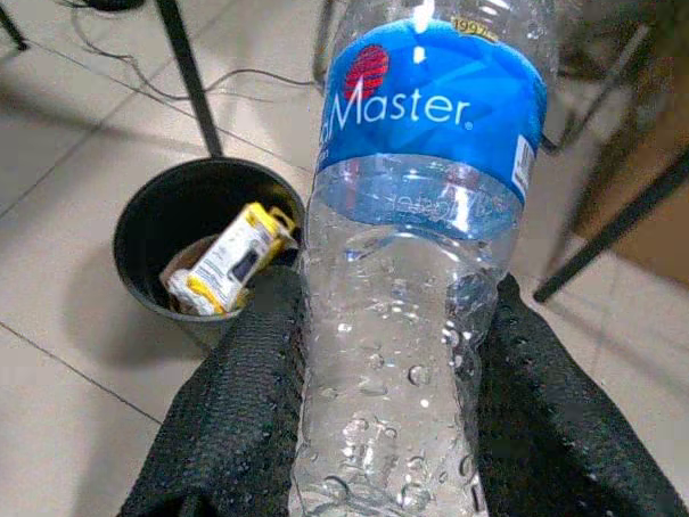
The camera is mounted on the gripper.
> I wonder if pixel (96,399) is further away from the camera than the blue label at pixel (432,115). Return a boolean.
true
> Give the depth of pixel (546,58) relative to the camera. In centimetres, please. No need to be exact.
9
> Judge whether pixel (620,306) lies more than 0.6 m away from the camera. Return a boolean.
true
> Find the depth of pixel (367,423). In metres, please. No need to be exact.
0.08
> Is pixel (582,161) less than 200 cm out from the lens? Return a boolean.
true
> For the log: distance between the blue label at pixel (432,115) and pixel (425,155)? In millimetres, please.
7
